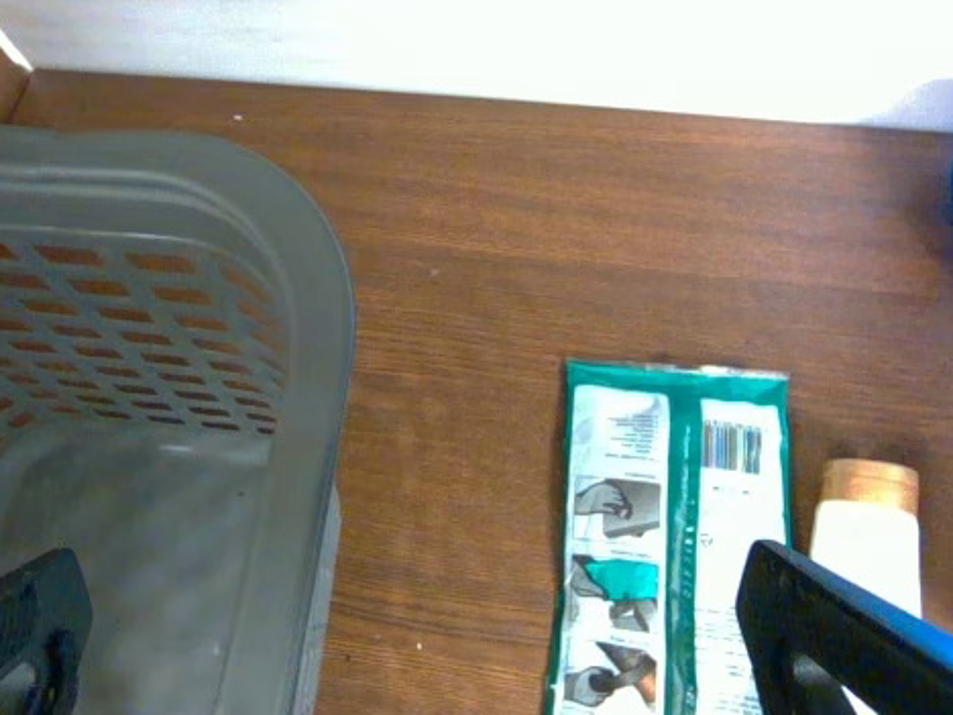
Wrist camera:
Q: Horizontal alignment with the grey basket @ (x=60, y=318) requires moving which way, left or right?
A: left
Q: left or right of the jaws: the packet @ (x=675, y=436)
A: right
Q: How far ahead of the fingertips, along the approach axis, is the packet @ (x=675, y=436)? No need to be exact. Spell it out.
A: twenty-eight centimetres
